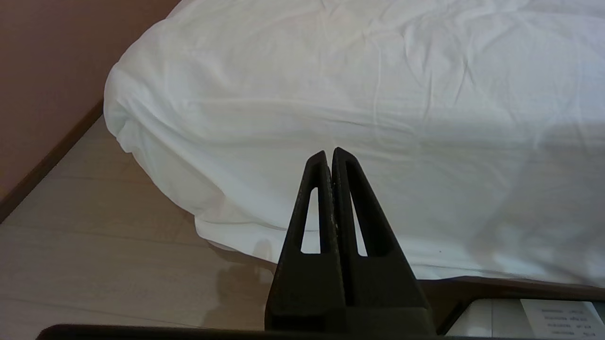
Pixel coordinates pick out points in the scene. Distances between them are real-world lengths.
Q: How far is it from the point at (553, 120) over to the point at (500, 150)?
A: Approximately 52 millimeters.
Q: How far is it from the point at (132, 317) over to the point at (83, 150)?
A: Approximately 706 millimeters.
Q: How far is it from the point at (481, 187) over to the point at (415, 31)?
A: Approximately 199 millimeters.
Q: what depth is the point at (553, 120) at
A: Approximately 296 millimeters.
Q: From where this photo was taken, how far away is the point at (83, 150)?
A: Approximately 1137 millimeters.
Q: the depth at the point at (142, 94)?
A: Approximately 373 millimeters.
